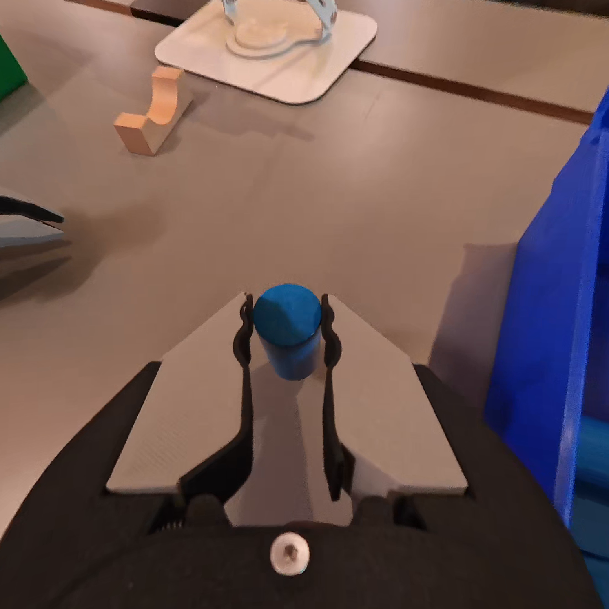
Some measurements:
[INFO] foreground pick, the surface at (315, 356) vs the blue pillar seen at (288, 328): The blue pillar seen at (288, 328).
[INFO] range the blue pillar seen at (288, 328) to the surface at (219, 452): 7.2 cm.
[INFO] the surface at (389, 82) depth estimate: 36.2 cm.
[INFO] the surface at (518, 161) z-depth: 30.1 cm.
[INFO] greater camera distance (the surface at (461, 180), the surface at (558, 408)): The surface at (461, 180).
